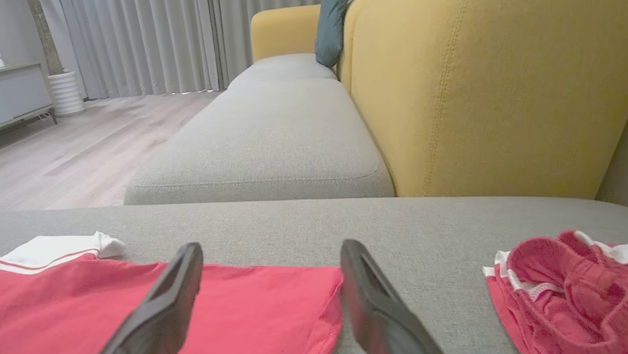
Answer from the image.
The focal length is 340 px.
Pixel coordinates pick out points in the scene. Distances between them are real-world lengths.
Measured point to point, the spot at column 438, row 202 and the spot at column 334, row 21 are 1.50 meters apart.
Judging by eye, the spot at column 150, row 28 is 3.53 meters from the camera.
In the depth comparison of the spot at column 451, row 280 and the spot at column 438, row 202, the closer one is the spot at column 451, row 280.
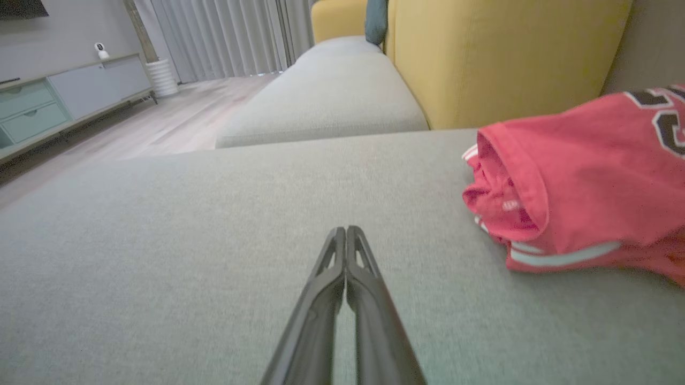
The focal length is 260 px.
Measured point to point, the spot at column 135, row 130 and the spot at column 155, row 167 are 2.15 meters apart.
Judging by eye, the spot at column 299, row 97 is 0.74 meters from the camera.
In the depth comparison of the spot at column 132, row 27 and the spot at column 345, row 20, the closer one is the spot at column 345, row 20.
